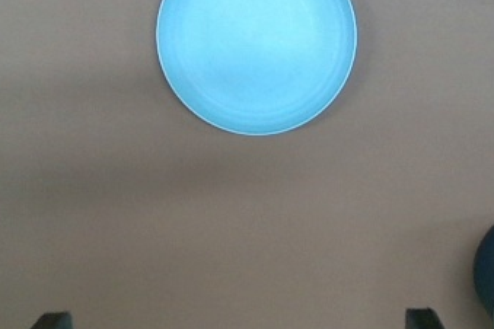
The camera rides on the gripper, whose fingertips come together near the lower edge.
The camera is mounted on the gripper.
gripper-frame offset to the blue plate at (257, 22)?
0.008 m left, 0.104 m up and 0.432 m forward.
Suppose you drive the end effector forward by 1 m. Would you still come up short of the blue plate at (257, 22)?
No.
